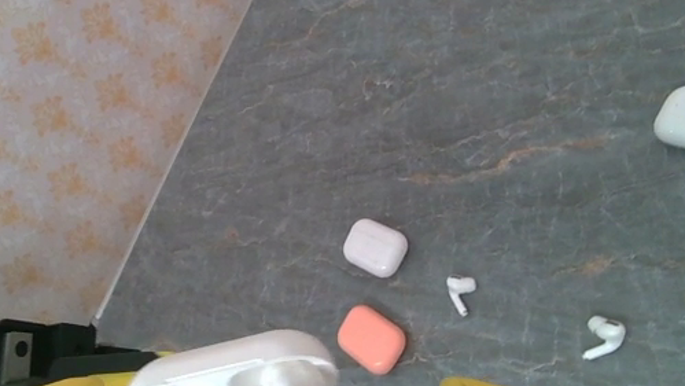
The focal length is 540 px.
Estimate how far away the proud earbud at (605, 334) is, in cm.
38.4
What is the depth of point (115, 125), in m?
0.79
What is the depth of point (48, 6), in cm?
68.9
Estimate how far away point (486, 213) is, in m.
0.45
